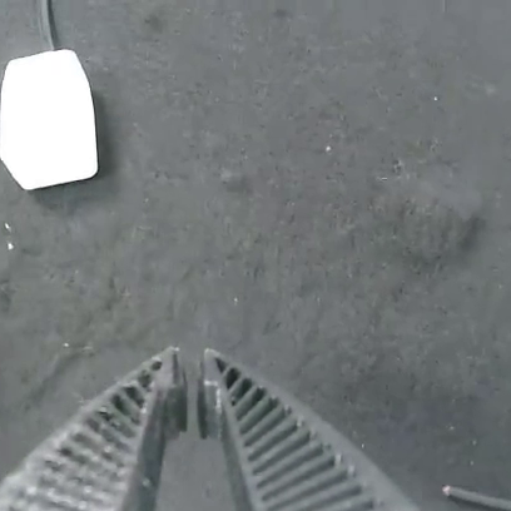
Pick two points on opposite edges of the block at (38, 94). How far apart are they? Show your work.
Actual size ≈ 3.2 cm
Edges: (0, 97), (90, 92)
Size in the image = sqrt((90 - 0)^2 + (97 - 92)^2) = 90 px
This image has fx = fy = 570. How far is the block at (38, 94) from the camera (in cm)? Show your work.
Depth = focal length * actual size / size in the image = 570 * 3.2 / 90 = 20.3 cm
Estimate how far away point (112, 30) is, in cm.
24.1
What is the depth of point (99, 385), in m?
0.185
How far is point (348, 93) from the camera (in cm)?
21.9
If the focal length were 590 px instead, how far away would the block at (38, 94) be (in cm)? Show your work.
Depth = focal length * actual size / size in the image = 590 * 3.2 / 90 = 21.0 cm
